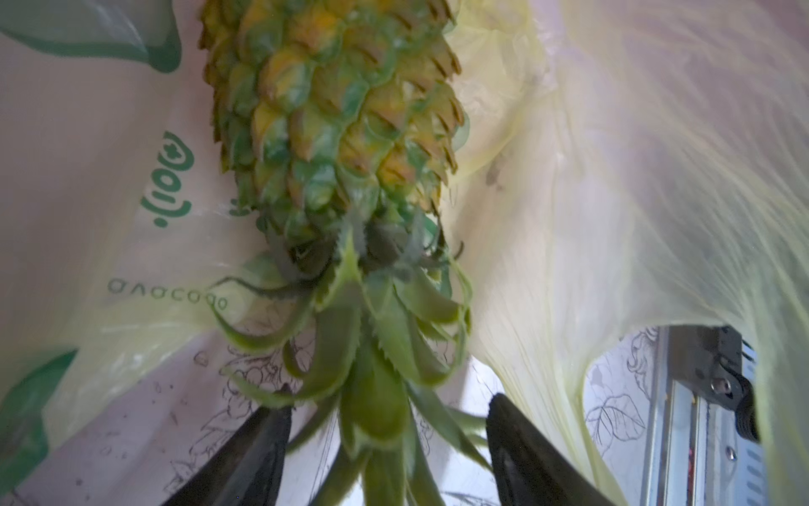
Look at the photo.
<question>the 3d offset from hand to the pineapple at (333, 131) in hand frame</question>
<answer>left: 1.7 cm, up: 7.9 cm, forward: 2.9 cm</answer>
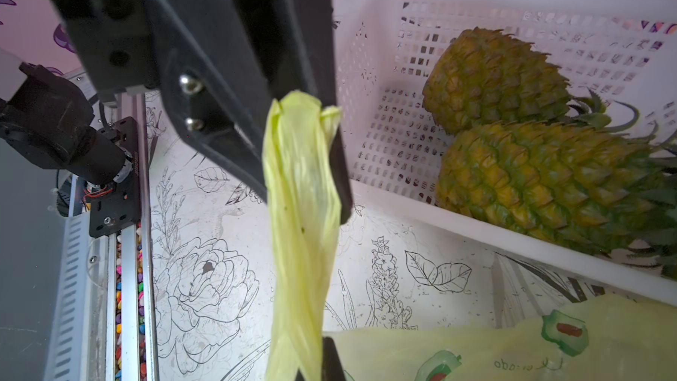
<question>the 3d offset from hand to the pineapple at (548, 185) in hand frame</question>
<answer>right: 15.8 cm, up: 2.4 cm, forward: 10.2 cm</answer>
